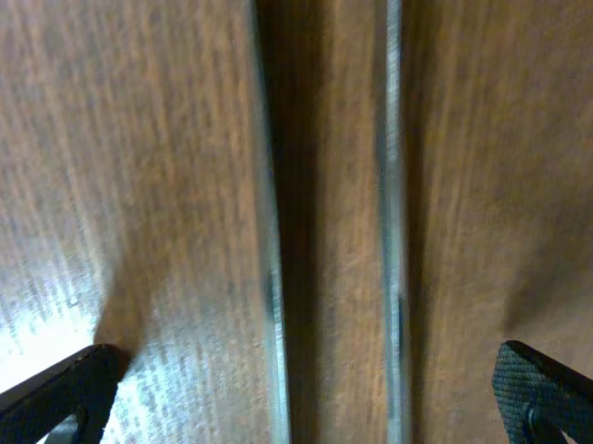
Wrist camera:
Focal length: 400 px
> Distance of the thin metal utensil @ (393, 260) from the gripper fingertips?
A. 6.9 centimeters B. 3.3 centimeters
B.
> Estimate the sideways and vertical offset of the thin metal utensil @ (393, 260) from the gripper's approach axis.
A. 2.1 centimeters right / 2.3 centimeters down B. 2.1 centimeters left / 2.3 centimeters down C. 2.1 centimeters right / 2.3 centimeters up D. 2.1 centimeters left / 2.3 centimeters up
C.
